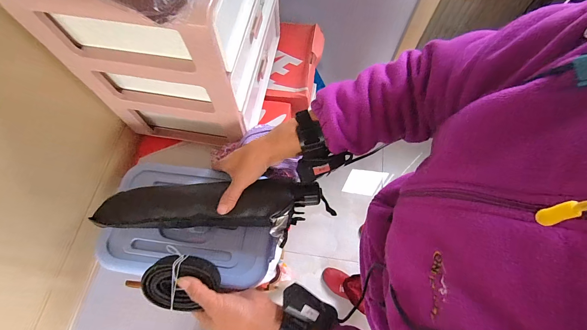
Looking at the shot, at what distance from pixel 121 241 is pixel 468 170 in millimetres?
498

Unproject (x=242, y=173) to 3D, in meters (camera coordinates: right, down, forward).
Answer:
(-0.075, 0.012, 0.408)

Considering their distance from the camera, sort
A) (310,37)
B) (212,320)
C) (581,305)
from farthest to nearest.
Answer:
(310,37) → (212,320) → (581,305)

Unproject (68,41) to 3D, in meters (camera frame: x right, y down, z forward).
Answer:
(-0.285, -0.157, 0.352)

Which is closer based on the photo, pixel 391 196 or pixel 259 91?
pixel 391 196

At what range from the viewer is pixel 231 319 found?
0.361 metres

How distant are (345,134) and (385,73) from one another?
9.4 cm

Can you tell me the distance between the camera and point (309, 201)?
1.404 ft

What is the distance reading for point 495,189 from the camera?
20.9 cm

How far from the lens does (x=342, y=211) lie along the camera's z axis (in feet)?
4.788

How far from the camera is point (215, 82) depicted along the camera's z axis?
378 millimetres

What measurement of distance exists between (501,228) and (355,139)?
0.694 ft

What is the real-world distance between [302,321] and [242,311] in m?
0.080

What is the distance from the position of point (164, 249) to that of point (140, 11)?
1.139 feet

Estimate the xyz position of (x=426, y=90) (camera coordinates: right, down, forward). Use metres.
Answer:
(0.158, -0.088, 0.329)

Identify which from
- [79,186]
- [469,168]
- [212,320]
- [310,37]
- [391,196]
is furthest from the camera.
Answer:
[310,37]

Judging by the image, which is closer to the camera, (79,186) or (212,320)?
(212,320)

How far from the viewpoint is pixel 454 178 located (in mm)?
243

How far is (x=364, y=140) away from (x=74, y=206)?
2.079 feet

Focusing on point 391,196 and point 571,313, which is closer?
point 571,313

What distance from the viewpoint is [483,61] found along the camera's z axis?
26.8 centimetres

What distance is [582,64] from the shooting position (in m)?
0.179

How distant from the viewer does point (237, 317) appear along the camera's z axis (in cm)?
36.3
